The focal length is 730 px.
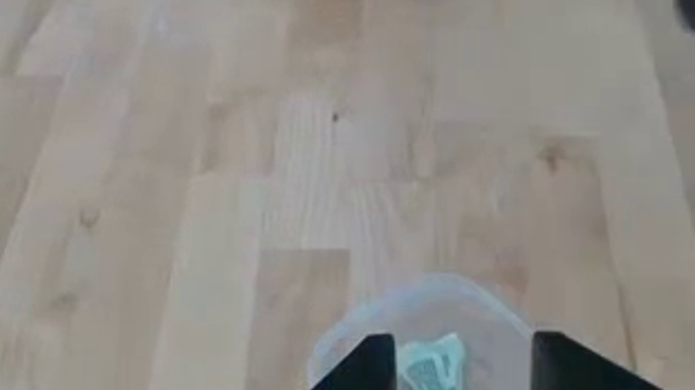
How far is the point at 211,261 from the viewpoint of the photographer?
0.392 m

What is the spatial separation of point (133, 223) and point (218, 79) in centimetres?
11.3

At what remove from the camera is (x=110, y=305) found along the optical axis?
0.381m

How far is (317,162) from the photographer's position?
426 millimetres

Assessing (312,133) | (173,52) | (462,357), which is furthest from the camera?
(173,52)

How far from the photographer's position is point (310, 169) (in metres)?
0.424

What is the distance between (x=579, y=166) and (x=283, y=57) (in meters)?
0.201

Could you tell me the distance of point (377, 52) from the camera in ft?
1.559

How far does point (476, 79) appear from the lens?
17.97 inches

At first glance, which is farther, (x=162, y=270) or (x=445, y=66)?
(x=445, y=66)

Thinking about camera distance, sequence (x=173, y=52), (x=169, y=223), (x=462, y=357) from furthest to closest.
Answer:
(x=173, y=52) → (x=169, y=223) → (x=462, y=357)

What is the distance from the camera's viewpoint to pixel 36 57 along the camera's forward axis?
0.492 m

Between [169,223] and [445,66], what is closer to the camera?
[169,223]

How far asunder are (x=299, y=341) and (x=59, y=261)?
14.1cm

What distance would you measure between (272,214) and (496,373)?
0.150 m

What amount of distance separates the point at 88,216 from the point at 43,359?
0.282ft

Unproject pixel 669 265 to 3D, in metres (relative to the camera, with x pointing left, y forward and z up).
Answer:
(-0.170, 0.371, -0.037)

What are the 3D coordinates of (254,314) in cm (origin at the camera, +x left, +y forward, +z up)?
(4.7, 37.2, -6.1)

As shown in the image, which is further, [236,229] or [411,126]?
[411,126]

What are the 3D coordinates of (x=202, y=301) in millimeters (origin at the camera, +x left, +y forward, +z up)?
(74, 379, -55)

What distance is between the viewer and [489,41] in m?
0.476

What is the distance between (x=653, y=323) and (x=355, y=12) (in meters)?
0.281

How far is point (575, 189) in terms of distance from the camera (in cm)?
40.3
